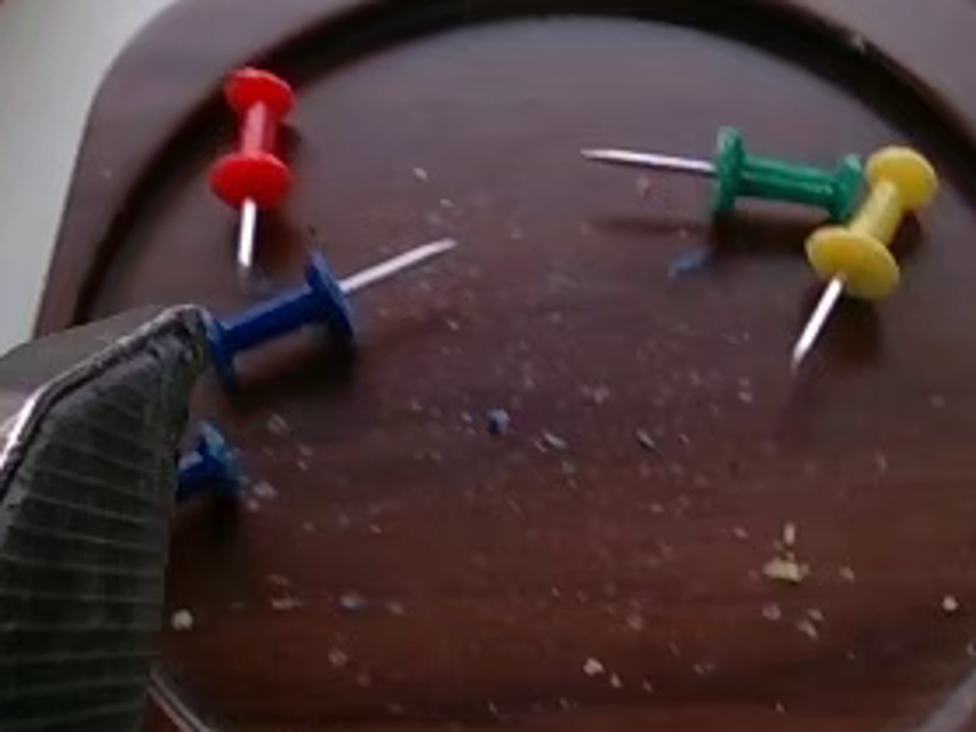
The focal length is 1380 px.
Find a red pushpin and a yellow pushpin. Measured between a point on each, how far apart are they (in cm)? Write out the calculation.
Red pushpin: pixel (246, 176), depth ≈ 13.0 cm
Yellow pushpin: pixel (855, 257), depth ≈ 12.4 cm
Gap across the image ≈ 5.6 cm
Depth gap = 13.0 − 12.4 = 0.6 cm
Total distance = √(gap across the image² + depth gap²) = √(5.6² + 0.6²) = 5.6 cm
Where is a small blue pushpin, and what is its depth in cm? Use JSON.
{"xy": [208, 467], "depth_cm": 11.8}
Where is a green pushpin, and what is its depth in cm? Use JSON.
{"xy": [743, 176], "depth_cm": 13.2}
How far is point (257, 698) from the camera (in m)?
0.11
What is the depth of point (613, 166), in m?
0.14
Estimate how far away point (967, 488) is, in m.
0.12
